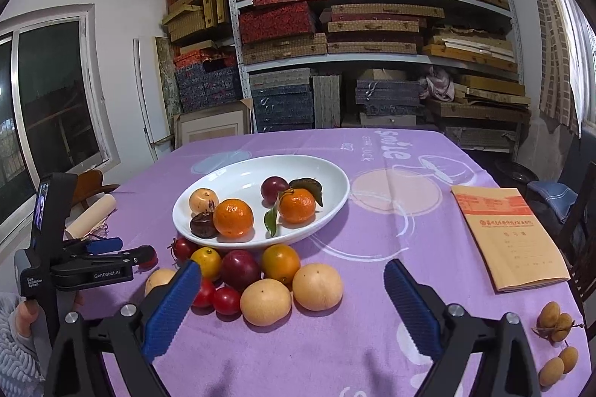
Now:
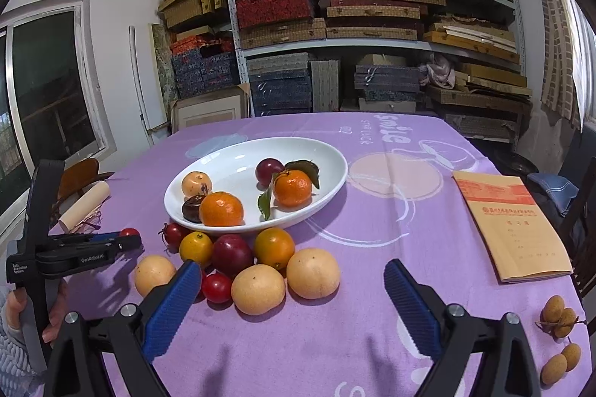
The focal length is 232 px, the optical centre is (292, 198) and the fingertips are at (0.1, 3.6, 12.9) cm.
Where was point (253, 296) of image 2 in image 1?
[261, 308]
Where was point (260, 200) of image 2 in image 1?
[266, 217]
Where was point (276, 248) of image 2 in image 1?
[282, 263]
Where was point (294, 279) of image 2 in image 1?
[300, 292]
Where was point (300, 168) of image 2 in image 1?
[304, 186]
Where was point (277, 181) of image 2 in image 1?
[282, 199]
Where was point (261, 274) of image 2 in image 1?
[268, 288]
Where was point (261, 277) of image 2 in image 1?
[268, 291]
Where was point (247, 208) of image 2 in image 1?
[253, 225]
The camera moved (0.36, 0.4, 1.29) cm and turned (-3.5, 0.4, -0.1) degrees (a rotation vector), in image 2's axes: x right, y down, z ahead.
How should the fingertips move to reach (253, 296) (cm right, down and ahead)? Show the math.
In image 1: (261, 308)
Lens distortion: small
Corrected for the turn = (261, 308) rotated by (3.5, -0.4, 0.1) degrees = (260, 291)
Shift in x = 260 - 253 = 7 px, too small to triangulate
Depth ≈ 16.0 cm
Right of the camera ≈ -2.9 cm
Down from the camera ≈ 7.3 cm
From the fingertips = (right, down, depth) - fingertips = (-2.9, 7.3, 16.0) - (0.1, 3.6, 12.9) = (-3.0, 3.7, 3.1) cm
Between the fingers? no
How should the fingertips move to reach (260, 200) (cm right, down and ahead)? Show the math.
In image 1: (266, 217)
Lens distortion: small
Corrected for the turn = (266, 217) rotated by (3.5, -0.4, 0.1) degrees = (264, 203)
Shift in x = 264 - 260 = 4 px, too small to triangulate
Depth ≈ 24.8 cm
Right of the camera = (x - centre x) · depth / focal length = (260 - 292) · 24.8 / 232 = -3.4 cm
Down from the camera = (y - centre y) · depth / focal length = (200 - 198) · 24.8 / 232 = 0.2 cm
From the fingertips = (right, down, depth) - fingertips = (-3.4, 0.2, 24.8) - (0.1, 3.6, 12.9) = (-3.5, -3.4, 11.9) cm
Between the fingers? no
